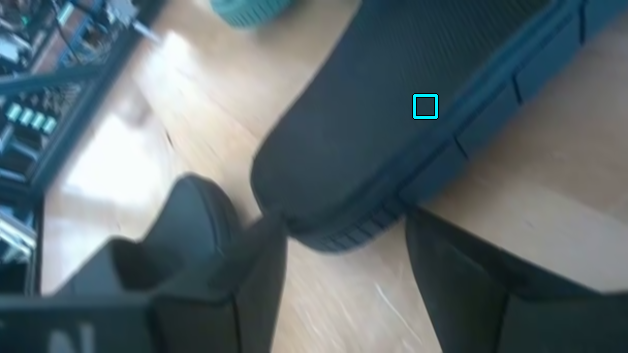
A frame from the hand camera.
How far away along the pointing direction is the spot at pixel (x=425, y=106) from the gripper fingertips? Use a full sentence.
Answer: Depth-wise, along the approach, the spot at pixel (x=425, y=106) lies in front of the fingers by 0.8 cm.
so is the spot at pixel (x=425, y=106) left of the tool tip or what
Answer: no
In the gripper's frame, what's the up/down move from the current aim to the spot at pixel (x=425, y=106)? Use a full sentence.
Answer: From the hand camera's perspective, the spot at pixel (x=425, y=106) is offset from the gripper centerline by 3.7 cm up.
